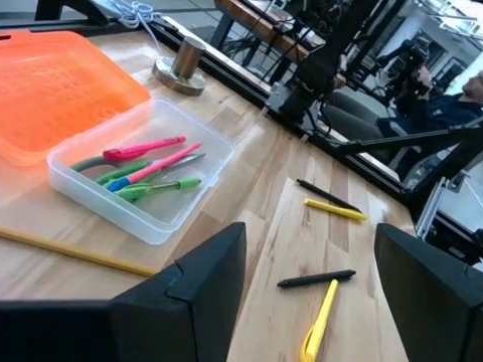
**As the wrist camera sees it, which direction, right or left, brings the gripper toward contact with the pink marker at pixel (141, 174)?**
Left

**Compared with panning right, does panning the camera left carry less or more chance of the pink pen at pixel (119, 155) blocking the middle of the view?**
More

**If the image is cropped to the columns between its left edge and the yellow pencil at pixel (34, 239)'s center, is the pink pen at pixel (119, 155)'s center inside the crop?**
No

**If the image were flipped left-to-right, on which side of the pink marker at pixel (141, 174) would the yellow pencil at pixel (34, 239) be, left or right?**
Right

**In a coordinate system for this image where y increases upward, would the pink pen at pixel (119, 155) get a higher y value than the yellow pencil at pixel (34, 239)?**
Yes

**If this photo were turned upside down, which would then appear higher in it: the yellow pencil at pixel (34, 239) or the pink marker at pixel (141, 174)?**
The yellow pencil

